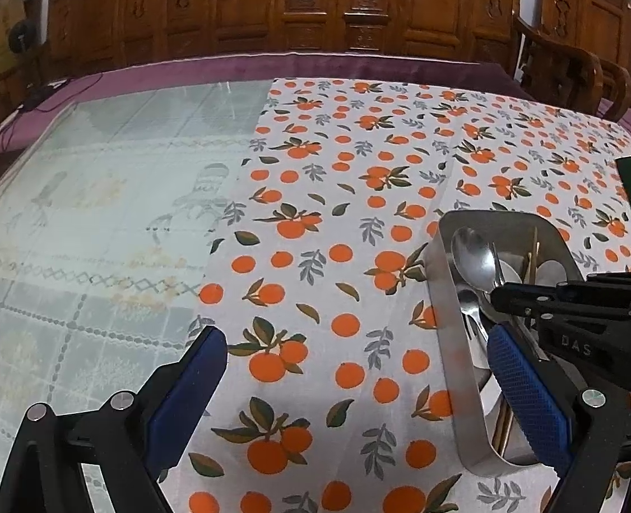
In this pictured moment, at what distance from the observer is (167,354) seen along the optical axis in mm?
257

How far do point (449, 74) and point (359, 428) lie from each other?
3.599 feet

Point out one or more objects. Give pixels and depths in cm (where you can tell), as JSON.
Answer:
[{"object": "tablecloth", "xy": [359, 188], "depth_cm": 37.7}, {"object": "glass-topped table", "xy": [96, 199]}, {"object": "spoon", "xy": [474, 253], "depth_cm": 25.0}, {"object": "tray", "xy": [457, 368], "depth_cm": 21.2}]

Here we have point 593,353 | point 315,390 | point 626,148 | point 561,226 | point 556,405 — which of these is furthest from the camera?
point 626,148

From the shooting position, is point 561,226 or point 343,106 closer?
point 561,226

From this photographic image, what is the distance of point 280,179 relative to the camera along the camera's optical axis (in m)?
0.39

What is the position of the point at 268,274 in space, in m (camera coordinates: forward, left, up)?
(0.303, 0.042, -0.016)

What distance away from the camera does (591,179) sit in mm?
399

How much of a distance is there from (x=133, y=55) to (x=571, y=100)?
1.60 metres

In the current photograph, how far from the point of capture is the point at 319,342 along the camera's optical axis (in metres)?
0.26

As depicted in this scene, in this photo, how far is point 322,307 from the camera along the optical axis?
0.28 meters

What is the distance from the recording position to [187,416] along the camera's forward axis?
0.09 meters

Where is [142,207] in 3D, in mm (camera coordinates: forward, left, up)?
(375, 210, 55)

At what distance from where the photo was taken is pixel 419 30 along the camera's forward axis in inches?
39.78

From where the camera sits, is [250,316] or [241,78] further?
[241,78]

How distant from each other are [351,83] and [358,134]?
19.8cm

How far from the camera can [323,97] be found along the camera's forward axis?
541 millimetres

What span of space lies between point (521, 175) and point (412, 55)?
920mm
